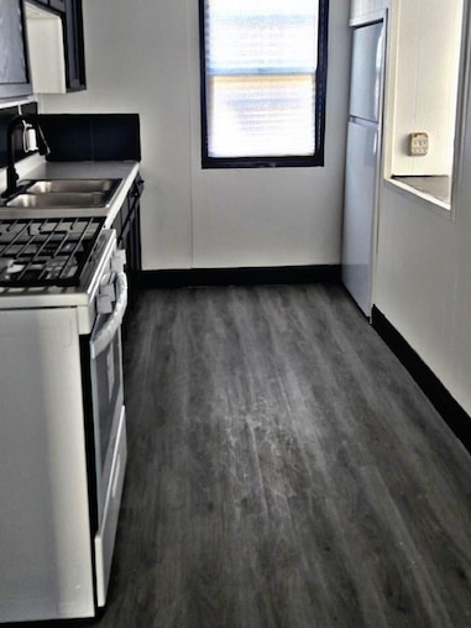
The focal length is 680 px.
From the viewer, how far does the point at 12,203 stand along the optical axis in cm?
305

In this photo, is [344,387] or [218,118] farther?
[218,118]

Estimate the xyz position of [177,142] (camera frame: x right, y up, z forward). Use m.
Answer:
(-0.40, 1.17, 4.54)

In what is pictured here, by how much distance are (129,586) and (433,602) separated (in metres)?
0.88

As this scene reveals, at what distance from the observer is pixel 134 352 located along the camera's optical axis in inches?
147

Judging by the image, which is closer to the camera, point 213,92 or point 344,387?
point 344,387

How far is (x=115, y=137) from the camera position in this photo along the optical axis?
4477 millimetres

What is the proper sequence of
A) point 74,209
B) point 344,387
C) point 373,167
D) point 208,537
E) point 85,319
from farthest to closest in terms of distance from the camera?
point 373,167 → point 344,387 → point 74,209 → point 208,537 → point 85,319

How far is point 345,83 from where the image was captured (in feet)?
14.6

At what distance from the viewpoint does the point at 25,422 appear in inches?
71.0

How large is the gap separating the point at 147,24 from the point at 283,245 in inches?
69.8

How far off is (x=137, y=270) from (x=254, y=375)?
1.35m

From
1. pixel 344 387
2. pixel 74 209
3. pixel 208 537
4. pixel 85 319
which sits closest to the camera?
pixel 85 319

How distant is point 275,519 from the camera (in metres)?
2.42

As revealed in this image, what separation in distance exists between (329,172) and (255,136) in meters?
0.58

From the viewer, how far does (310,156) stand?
4645mm

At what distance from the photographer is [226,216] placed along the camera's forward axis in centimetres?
475

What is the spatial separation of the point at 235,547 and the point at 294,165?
298 cm

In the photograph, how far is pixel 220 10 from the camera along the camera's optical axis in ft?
14.1

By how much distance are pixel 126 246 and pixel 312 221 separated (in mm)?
1576

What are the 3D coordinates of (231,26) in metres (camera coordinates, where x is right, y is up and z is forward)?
(-0.02, 1.91, 4.35)

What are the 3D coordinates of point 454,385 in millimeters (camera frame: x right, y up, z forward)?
(930, -295, 2980)

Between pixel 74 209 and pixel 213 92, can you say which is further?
pixel 213 92
